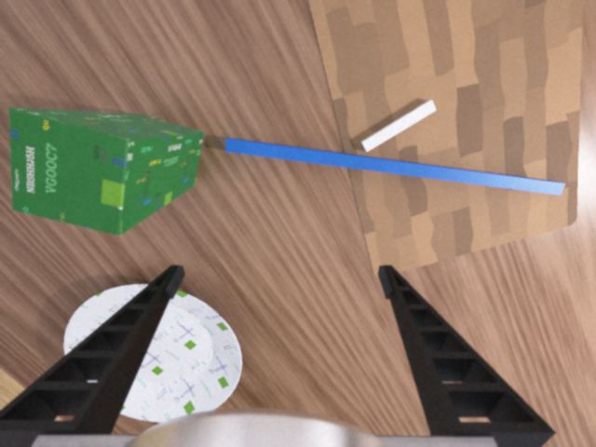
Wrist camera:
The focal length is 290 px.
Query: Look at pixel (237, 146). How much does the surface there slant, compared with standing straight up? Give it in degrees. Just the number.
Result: 90
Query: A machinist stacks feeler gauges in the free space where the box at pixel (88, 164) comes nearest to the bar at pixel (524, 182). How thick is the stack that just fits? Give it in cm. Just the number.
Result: 2.1
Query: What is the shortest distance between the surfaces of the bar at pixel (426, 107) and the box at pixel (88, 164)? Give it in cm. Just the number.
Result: 13.3
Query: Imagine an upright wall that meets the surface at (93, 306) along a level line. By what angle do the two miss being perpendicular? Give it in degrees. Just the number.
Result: 31
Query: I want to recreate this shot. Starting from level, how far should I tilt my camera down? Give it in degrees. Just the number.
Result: 71
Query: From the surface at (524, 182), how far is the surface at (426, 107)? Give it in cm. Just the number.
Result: 11.3
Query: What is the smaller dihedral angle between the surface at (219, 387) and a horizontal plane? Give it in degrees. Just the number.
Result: 30
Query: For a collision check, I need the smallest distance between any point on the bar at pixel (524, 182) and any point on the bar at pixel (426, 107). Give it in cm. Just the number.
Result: 0.4
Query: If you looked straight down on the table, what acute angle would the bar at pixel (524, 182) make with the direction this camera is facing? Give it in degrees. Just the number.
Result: 78
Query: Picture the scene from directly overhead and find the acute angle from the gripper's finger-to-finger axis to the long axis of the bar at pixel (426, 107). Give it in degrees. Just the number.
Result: 31
